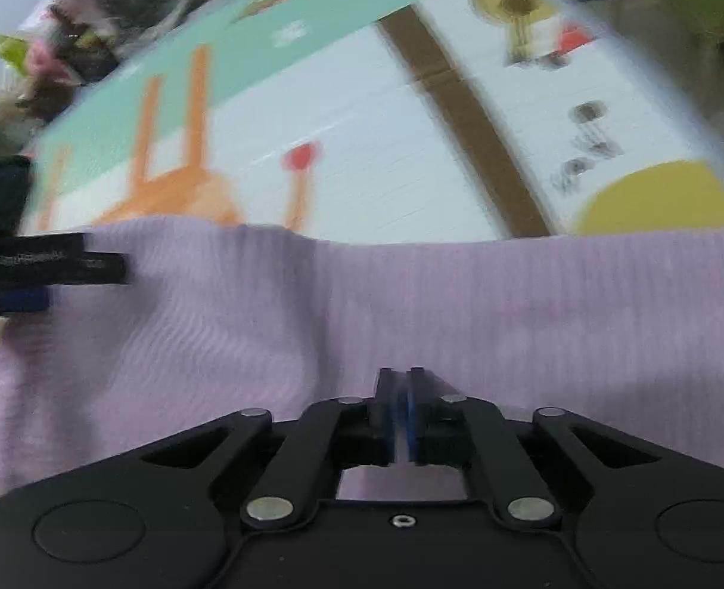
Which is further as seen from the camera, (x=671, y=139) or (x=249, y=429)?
(x=671, y=139)

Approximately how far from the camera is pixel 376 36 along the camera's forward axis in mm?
286

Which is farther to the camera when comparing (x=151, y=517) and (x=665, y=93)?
(x=665, y=93)

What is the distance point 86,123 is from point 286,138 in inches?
13.38

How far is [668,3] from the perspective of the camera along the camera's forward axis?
617 mm

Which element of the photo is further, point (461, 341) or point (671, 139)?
point (671, 139)

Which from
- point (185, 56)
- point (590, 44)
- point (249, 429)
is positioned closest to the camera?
point (249, 429)

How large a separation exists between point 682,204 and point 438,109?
0.139 meters

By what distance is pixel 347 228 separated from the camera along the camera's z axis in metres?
0.218

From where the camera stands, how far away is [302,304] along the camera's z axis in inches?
6.72

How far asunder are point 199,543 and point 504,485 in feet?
0.147

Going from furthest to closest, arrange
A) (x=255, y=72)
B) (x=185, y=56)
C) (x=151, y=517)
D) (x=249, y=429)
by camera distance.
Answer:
(x=185, y=56), (x=255, y=72), (x=249, y=429), (x=151, y=517)

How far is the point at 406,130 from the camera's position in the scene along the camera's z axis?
0.764ft

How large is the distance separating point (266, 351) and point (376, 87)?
0.603ft

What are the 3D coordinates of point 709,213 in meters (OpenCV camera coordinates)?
(0.155, -0.036, 0.154)

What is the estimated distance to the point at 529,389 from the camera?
0.139 m

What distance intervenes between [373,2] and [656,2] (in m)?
1.414

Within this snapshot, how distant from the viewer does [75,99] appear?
1.665 feet

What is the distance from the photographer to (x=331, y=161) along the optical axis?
0.242 m

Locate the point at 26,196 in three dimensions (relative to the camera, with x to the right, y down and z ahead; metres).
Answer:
(-0.406, -0.111, 0.415)

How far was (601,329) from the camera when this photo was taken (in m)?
0.144

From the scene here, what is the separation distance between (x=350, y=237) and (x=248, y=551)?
176mm

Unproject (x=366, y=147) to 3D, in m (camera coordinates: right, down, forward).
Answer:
(0.001, -0.080, 0.237)
